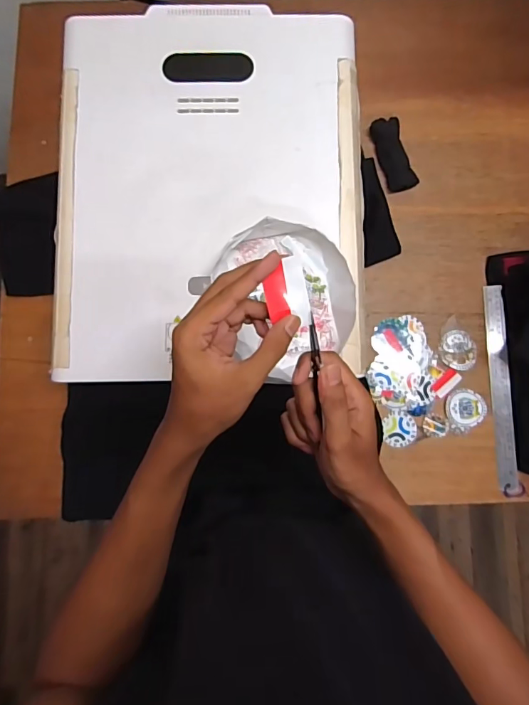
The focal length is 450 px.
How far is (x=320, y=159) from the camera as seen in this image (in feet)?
1.883

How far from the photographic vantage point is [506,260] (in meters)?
0.722

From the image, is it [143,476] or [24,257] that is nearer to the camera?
[143,476]

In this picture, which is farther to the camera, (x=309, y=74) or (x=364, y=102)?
(x=364, y=102)

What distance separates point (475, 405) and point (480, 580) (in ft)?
3.484

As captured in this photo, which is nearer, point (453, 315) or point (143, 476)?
point (143, 476)

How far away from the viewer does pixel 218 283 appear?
0.345 metres

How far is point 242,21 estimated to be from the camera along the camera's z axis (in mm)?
581

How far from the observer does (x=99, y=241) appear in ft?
1.859

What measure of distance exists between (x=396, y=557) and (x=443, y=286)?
48.4cm

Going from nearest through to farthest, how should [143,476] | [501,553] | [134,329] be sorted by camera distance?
[143,476]
[134,329]
[501,553]

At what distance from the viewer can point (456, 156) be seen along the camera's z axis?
75.1 cm

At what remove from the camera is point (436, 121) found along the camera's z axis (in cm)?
74.8

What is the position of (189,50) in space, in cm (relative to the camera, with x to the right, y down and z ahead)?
(-10.3, -41.7, 57.9)

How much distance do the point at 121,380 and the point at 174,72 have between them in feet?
1.386

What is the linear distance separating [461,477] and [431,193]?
47.9 centimetres

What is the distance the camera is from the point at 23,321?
0.728m

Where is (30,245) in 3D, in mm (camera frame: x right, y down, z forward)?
(-402, -185, 753)

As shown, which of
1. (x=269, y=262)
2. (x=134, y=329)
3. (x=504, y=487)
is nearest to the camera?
(x=269, y=262)

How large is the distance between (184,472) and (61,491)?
0.452 m

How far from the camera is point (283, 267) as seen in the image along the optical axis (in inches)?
13.62

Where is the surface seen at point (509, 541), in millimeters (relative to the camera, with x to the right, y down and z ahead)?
(783, 598, 1489)

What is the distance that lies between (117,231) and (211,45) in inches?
11.47
